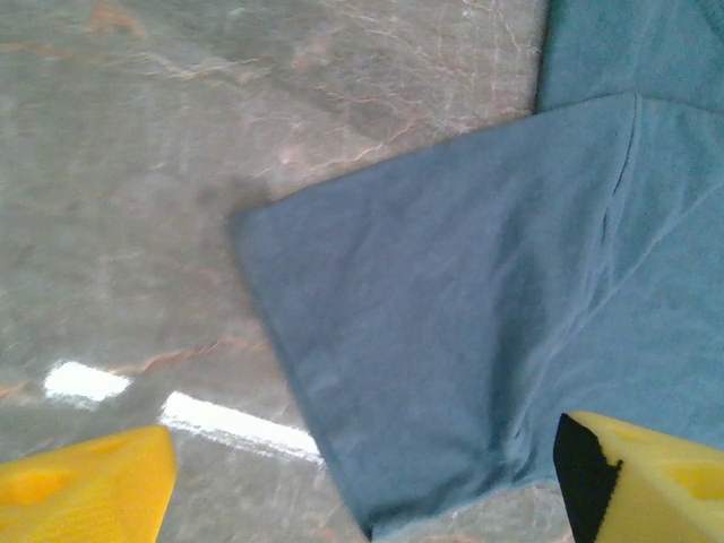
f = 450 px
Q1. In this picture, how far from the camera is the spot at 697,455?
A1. I'd say 6.8cm.

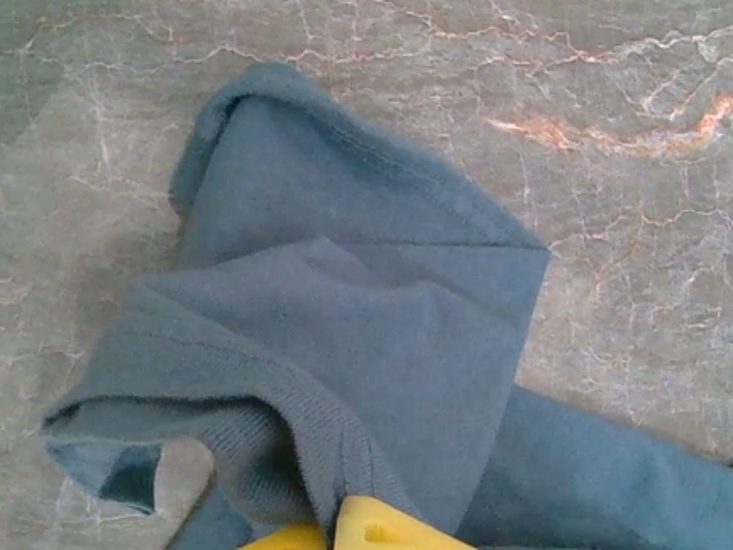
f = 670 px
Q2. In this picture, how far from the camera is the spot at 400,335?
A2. I'd say 21.5cm.

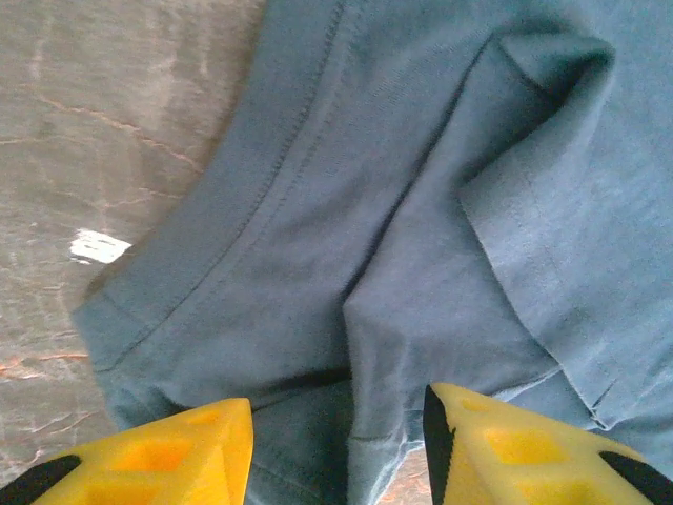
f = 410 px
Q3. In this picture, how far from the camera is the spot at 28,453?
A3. I'd say 14.5cm.

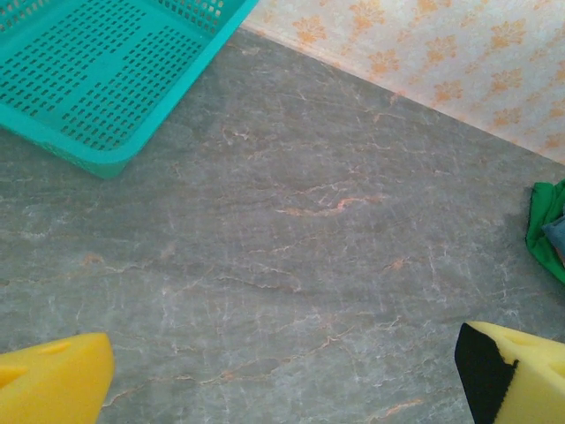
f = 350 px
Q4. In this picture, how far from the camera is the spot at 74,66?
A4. I'd say 42.6cm.

